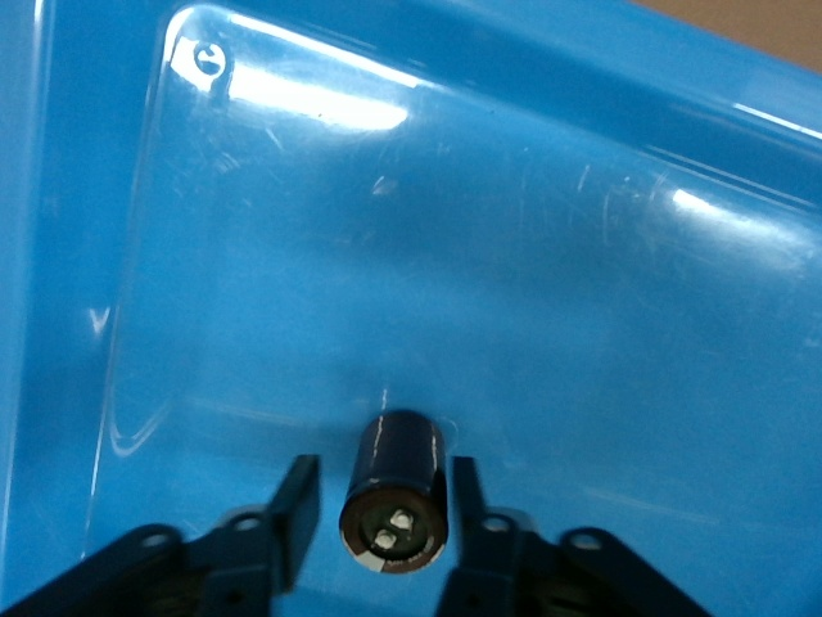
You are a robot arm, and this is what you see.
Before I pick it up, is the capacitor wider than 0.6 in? yes
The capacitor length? roughly 1.9 in
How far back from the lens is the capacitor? roughly 5.4 in
